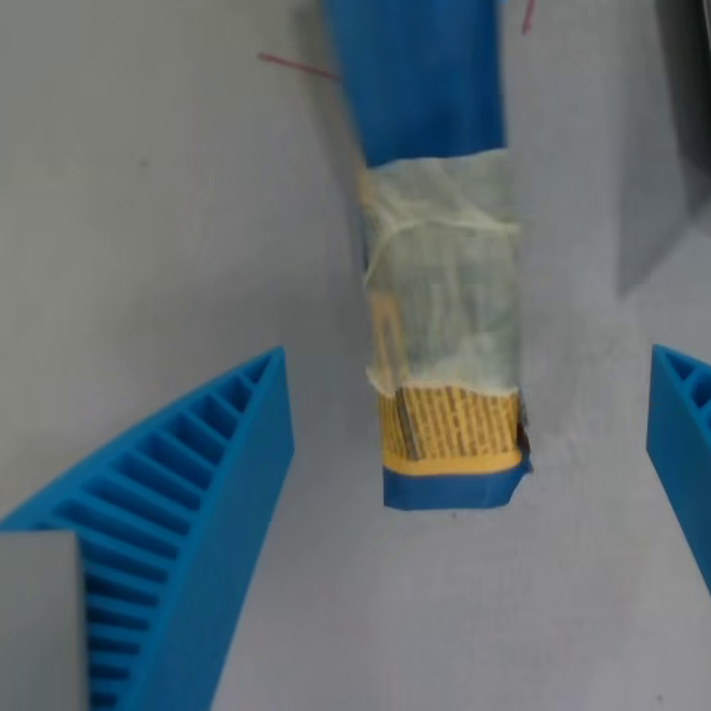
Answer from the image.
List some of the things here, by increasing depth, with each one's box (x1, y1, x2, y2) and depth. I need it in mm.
1. blue packaging strip: [326, 0, 505, 167]; 184 mm
2. blue packaging strip: [384, 455, 532, 511]; 219 mm

